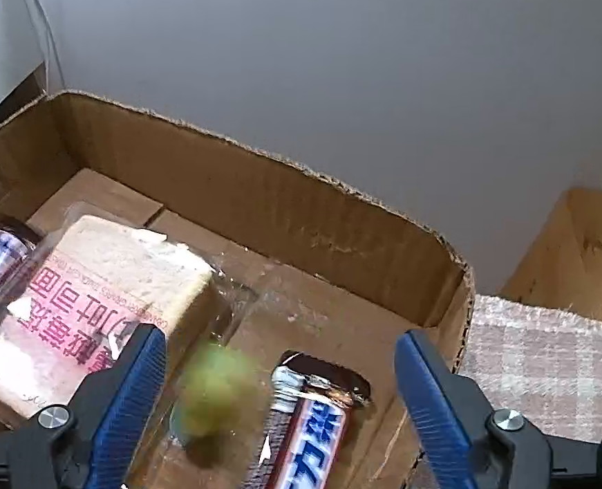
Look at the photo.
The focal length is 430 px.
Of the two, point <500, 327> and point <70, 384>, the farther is point <500, 327>.
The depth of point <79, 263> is 17 centimeters.
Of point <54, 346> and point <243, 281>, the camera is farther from point <243, 281>.
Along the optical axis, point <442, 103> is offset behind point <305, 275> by 36 centimeters.
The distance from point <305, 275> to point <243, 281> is 3 centimeters.
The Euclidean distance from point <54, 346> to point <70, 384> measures 2 centimeters.
